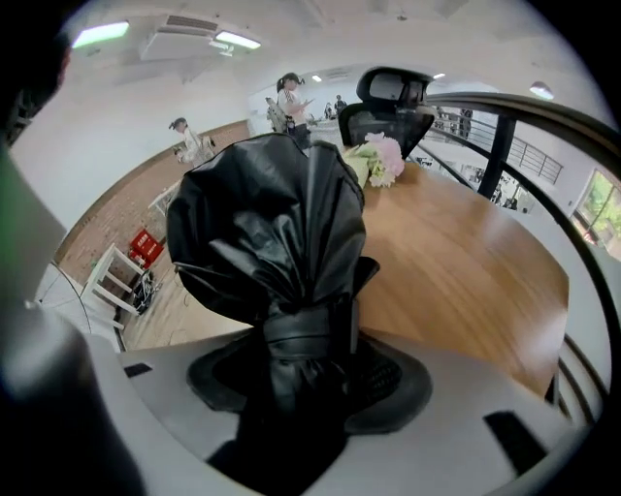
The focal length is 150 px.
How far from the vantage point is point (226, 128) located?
2.84 m

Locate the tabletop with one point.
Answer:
(456, 262)

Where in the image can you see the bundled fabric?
(273, 223)
